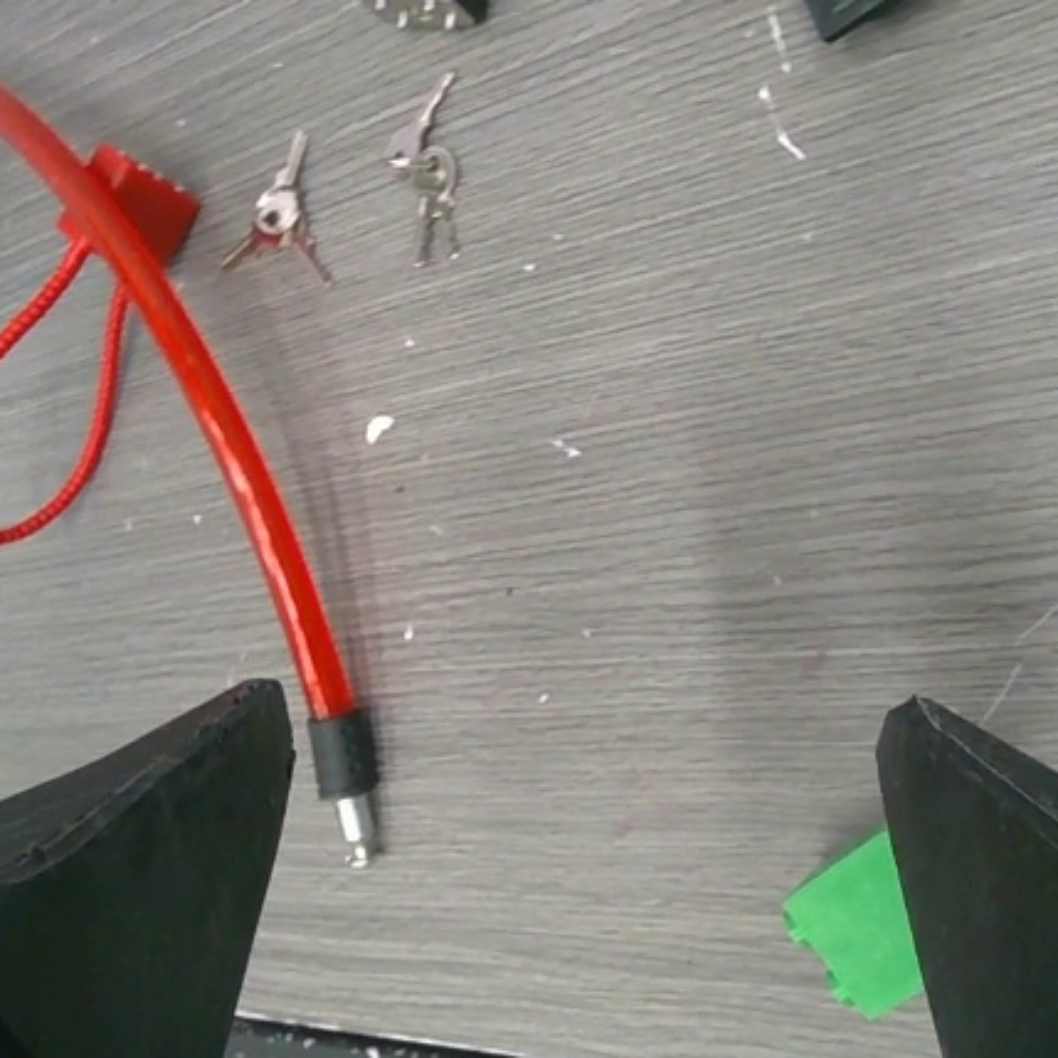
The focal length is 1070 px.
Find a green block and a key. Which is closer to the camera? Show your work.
Green block: at (849, 923), depth: about 23.3 cm
Key: at (405, 146), depth: about 30.9 cm
Comparison: 23.3 < 30.9
Answer: green block
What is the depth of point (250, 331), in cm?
34.3
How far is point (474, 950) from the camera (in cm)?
31.9
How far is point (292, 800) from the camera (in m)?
0.348
